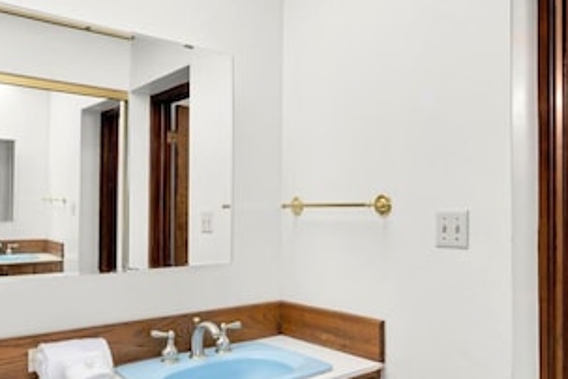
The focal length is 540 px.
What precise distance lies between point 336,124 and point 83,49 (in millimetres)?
891

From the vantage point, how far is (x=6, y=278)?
1.64m

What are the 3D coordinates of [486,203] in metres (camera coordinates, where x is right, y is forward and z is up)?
(0.59, 1.53, -0.04)

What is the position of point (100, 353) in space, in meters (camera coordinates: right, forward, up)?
(-0.54, 1.61, -0.49)

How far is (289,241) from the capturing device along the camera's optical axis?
2233mm

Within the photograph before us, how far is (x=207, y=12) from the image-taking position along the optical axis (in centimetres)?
212

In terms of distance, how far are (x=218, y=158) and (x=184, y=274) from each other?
0.47 meters

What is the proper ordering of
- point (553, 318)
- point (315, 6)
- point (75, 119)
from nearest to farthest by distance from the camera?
point (553, 318) < point (75, 119) < point (315, 6)

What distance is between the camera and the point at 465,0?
5.37ft

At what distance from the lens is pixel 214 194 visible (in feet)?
6.94

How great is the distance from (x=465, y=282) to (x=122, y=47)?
1368 mm

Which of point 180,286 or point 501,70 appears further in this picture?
point 180,286

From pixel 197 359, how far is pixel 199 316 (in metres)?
0.19

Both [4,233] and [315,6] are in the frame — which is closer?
[4,233]

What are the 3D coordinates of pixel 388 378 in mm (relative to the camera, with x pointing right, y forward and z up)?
(363, 1781, -649)

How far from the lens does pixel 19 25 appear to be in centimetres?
173

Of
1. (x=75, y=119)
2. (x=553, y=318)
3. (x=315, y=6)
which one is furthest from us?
(x=315, y=6)

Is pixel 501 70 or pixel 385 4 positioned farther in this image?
pixel 385 4

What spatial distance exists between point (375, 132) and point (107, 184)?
94 centimetres

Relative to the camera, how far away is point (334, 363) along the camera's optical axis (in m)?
1.80

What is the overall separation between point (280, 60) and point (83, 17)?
2.58 ft

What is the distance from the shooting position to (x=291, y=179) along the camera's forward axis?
2.24 meters

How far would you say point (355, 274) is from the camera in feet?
6.32
